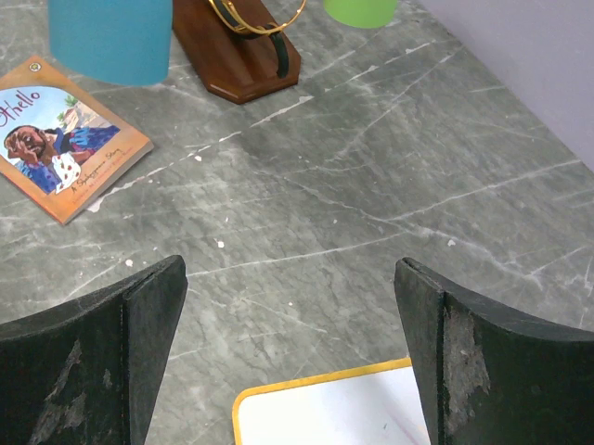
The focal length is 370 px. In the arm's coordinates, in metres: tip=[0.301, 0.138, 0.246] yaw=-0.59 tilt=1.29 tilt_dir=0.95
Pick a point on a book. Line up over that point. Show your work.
Book: at (67, 147)
Where the gripper would land: (271, 329)
Gap right in the picture ≈ -0.239 m
Gap up in the picture ≈ 0.191 m
Picture right, in the arm's axes = (cos(yaw), sin(yaw)) = (cos(-0.59), sin(-0.59)) = (0.831, -0.556)
Picture up, in the arm's axes = (-sin(yaw), cos(yaw)) = (0.556, 0.831)
Move = gap right × picture right + gap up × picture up = -0.239 × (0.831, -0.556) + 0.191 × (0.556, 0.831) = (-0.092, 0.292) m
New position = tip + move = (0.301, 0.138) + (-0.092, 0.292) = (0.209, 0.430) m
Length of the move = √((-0.092)² + 0.292²) = 0.306 m
Already lined up (within 0.02 m)? 0.306 ≥ 0.02, so no
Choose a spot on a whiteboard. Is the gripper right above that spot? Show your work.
Whiteboard: at (372, 408)
Where the gripper would land: (271, 329)
Gap right in the picture ≈ 0.070 m
Gap up in the picture ≈ -0.065 m
Picture right, in the arm's axes = (cos(yaw), sin(yaw)) = (cos(-0.59), sin(-0.59)) = (0.831, -0.556)
Picture up, in the arm's axes = (-sin(yaw), cos(yaw)) = (0.556, 0.831)
Move = gap right × picture right + gap up × picture up = 0.070 × (0.831, -0.556) + (-0.065) × (0.556, 0.831) = (0.022, -0.093) m
New position = tip + move = (0.301, 0.138) + (0.022, -0.093) = (0.323, 0.045) m
Length of the move = √(0.022² + (-0.093)²) = 0.096 m
Lined up (within 0.02 m)? 0.096 ≥ 0.02, so no
